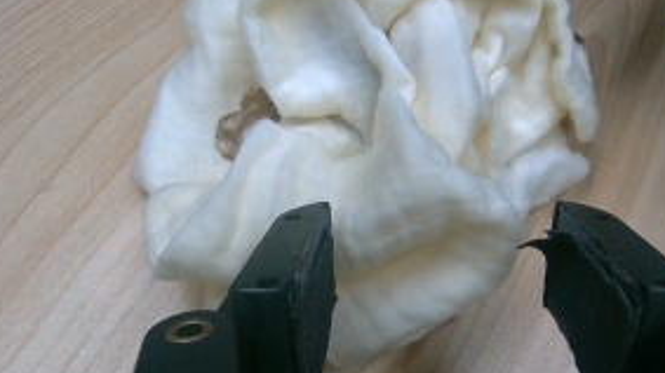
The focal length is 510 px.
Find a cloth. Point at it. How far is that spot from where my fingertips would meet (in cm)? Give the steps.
Where the fingertips would meet: pixel (453, 280), depth ~ 11.2 cm
Cloth: pixel (419, 69), depth ~ 10.7 cm
Ahead = object depth - fingertip depth = 10.7 - 11.2 = -0.5 cm
Right of the fingertips ~ -0.8 cm
Down from the fingertips ~ -4.5 cm
Total distance = sqrt(ahead**2 + right**2 + down**2) = sqrt((-0.5)**2 + (-0.8)**2 + (-4.5)**2) = 4.6 cm
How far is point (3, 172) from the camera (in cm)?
14.4
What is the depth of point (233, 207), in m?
0.10
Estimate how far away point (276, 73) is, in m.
0.11
